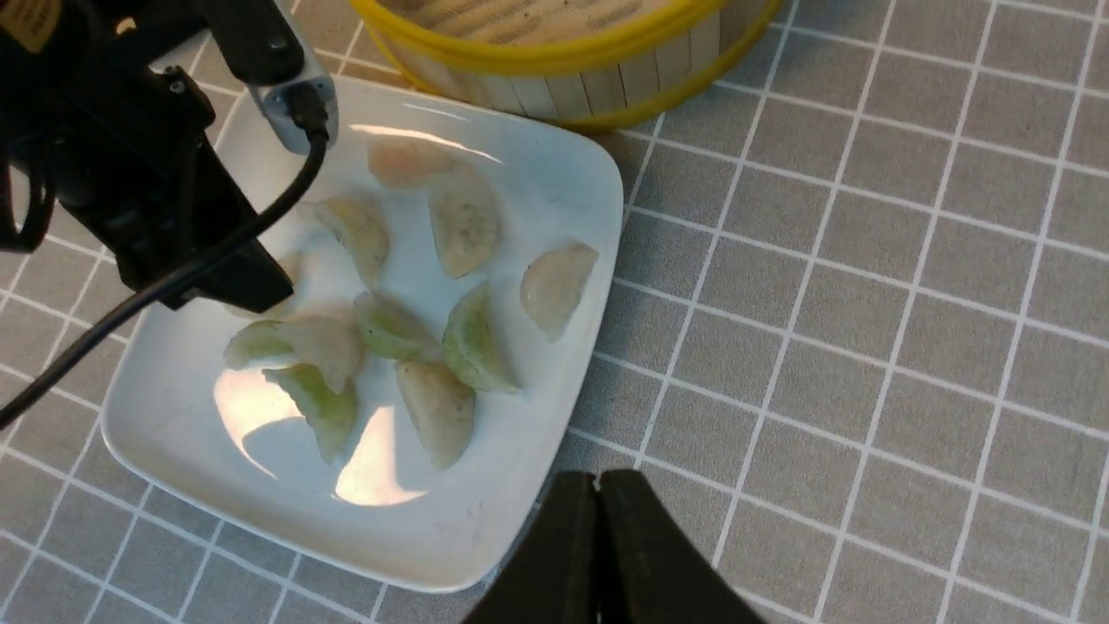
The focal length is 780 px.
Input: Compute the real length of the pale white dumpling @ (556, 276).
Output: 0.04 metres end to end.
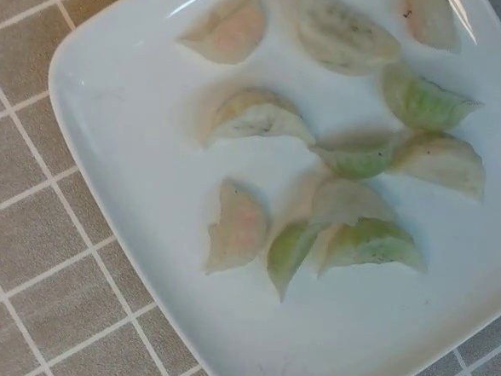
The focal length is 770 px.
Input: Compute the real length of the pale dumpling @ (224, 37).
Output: 0.04 metres end to end.
